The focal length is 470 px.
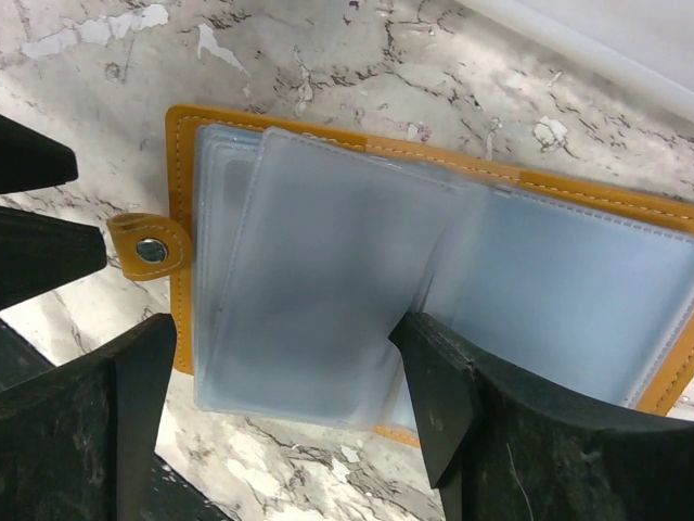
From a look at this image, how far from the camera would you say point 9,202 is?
7.36 inches

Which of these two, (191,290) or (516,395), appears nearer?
(516,395)

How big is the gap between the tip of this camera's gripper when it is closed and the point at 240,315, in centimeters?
1.6

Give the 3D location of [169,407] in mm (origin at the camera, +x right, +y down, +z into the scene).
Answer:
(-80, 67, 206)

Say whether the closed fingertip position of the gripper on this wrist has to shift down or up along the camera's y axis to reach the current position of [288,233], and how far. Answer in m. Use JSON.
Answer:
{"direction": "up", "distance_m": 0.027}

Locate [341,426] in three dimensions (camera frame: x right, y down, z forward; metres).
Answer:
(-0.003, 0.060, 0.170)

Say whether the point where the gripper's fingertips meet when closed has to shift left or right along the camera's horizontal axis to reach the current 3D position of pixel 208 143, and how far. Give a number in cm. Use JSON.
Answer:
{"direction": "left", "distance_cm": 2.2}

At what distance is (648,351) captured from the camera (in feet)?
0.46

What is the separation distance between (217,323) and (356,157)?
7.1 cm

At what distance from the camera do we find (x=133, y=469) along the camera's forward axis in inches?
4.22

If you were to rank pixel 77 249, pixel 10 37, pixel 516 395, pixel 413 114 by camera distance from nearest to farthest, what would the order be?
1. pixel 516 395
2. pixel 77 249
3. pixel 413 114
4. pixel 10 37

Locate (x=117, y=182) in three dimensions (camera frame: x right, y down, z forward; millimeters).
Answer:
(-85, -29, 167)

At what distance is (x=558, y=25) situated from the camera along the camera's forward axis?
0.288 feet

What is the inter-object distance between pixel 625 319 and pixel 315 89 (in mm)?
109

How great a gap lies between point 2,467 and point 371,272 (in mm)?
102

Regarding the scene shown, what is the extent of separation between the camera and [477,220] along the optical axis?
136 mm

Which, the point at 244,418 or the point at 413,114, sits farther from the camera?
the point at 244,418

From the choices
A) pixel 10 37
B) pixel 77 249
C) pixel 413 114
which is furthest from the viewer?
pixel 10 37

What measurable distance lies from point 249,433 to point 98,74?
0.494 feet

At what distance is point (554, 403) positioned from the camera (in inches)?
3.11

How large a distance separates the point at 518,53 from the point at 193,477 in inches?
8.62

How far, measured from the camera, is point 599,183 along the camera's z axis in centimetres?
12.6

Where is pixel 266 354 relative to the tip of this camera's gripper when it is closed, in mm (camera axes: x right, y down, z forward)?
(-9, 12, 9)

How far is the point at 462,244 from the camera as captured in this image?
5.47 inches

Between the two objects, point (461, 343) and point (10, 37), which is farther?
point (10, 37)

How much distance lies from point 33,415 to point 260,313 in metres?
0.09

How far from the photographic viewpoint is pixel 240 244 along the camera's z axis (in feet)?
0.46
